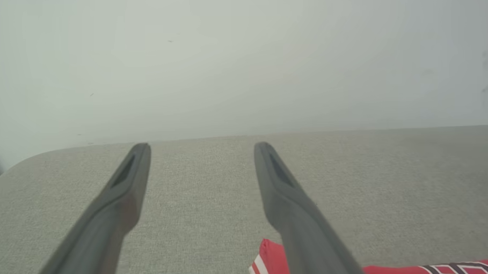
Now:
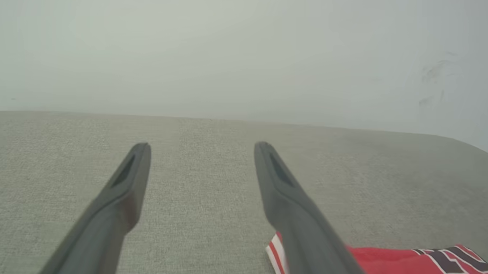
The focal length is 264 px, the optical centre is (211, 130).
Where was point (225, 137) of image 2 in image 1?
[280, 152]
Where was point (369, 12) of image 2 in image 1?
[413, 5]
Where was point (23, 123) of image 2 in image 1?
[96, 157]
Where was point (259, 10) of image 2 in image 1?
[297, 22]
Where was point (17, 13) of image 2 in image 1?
[78, 59]
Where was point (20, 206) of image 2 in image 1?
hidden
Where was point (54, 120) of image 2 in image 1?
[121, 152]
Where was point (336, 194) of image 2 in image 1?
[407, 202]
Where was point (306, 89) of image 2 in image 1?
[354, 92]
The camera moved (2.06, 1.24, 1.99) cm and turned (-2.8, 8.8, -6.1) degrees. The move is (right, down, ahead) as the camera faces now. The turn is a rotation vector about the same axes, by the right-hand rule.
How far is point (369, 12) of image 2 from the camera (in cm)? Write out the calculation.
Same point in image 1: (413, 5)
Lens distortion: too large to triangulate
Depth by eye ≈ 63.3 cm
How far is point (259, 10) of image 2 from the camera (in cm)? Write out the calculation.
Same point in image 1: (297, 22)
Lens distortion: small
With the camera's turn undone = (297, 22) rotated by (2.8, -8.8, 6.1) degrees = (267, 19)
Shift in y = 19 - 10 = 9 px, too small to triangulate
Depth by eye ≈ 59.9 cm
